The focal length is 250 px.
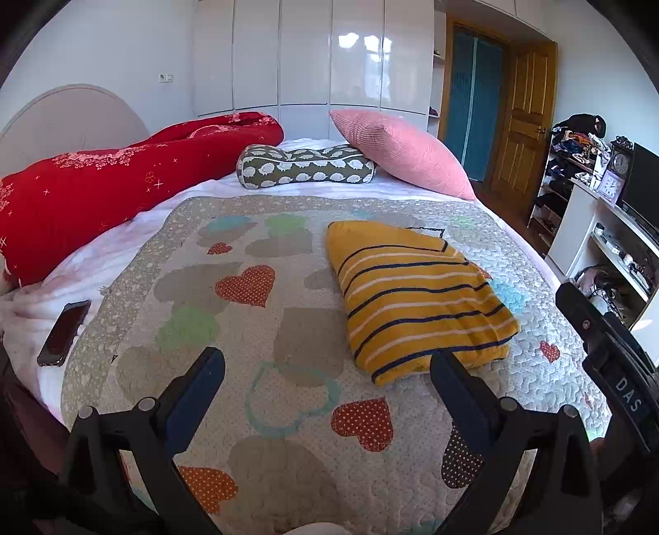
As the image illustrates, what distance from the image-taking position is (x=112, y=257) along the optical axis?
0.403 meters

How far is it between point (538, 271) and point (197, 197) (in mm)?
839

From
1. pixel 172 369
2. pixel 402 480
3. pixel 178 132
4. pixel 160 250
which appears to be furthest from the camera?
pixel 178 132

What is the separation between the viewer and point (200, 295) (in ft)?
1.126

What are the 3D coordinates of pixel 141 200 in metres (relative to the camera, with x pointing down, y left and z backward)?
(-0.214, 0.519, -0.543)

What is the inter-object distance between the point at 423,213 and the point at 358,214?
6.55 inches

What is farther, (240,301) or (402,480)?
(240,301)

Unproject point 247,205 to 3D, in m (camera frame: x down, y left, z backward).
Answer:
(-0.168, 0.189, -0.560)

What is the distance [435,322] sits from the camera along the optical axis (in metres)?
0.244

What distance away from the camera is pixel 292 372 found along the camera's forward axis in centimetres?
25.5

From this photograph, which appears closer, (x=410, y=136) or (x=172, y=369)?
(x=172, y=369)

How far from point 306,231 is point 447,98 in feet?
8.891

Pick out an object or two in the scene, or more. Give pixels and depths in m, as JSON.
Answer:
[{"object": "quilt", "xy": [264, 329], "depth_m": 0.302}, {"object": "folded yellow striped garment", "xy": [416, 292], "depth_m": 0.272}]

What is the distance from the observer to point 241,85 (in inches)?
64.09

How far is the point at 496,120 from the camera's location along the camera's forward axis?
2.142 m

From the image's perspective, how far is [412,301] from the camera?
25.9 cm

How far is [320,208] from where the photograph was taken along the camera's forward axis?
554 mm

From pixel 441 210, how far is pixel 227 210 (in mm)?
531
